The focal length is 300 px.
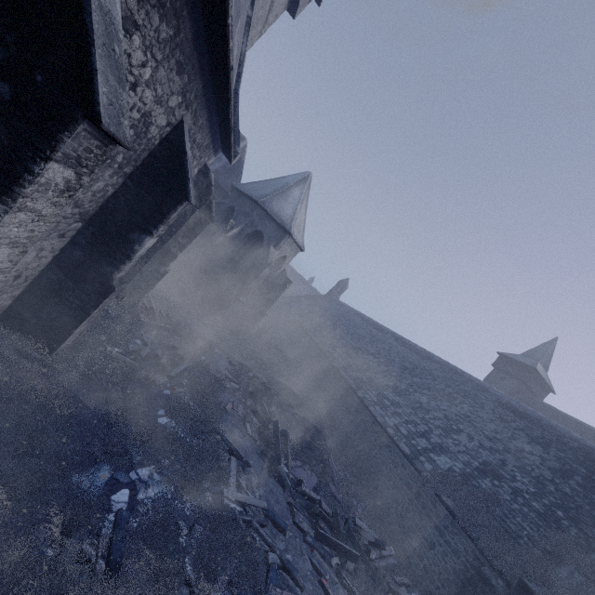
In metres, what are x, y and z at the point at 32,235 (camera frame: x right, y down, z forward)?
(-2.41, -0.56, 2.70)

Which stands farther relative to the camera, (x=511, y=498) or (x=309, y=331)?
(x=309, y=331)

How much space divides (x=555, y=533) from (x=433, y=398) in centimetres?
852

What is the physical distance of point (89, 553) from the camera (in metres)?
3.90

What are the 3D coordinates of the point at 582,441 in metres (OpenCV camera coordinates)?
(13.86, 6.99, 14.47)

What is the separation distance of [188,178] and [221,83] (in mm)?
1907

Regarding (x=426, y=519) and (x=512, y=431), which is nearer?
(x=426, y=519)

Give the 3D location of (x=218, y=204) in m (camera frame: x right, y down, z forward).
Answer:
(-5.24, -6.17, 19.84)

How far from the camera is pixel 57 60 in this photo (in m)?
2.12

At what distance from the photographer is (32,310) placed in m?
6.16

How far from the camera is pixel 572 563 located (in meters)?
8.77

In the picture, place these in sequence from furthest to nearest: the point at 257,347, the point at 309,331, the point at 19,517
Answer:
the point at 309,331 > the point at 257,347 > the point at 19,517

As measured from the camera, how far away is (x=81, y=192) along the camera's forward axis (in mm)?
5047

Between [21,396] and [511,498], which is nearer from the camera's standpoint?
[21,396]

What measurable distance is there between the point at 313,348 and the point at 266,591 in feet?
73.8

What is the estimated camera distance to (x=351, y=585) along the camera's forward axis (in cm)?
775

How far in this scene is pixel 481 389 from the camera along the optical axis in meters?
19.7

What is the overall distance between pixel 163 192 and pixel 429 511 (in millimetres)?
14036

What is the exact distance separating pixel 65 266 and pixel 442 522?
14204 mm

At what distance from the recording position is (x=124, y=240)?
20.6 ft

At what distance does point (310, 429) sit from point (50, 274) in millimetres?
11841

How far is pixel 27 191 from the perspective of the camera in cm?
224

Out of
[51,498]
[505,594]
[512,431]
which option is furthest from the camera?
[512,431]
